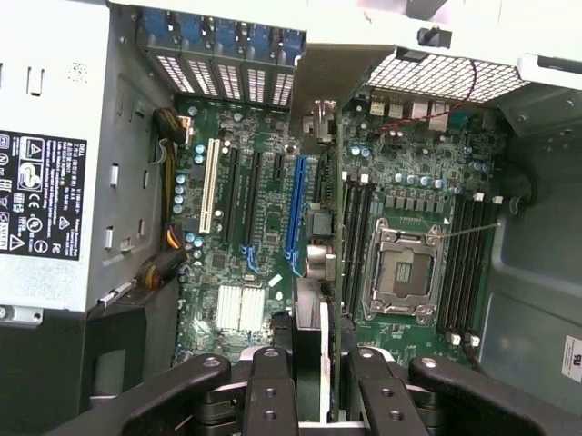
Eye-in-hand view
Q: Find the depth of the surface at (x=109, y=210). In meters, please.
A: 0.213 m
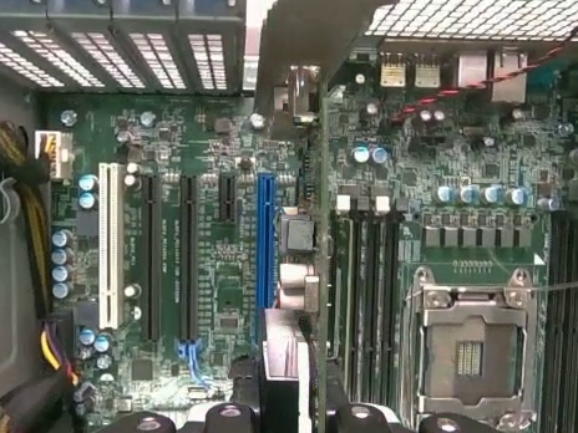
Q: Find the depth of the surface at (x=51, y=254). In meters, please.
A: 0.250 m
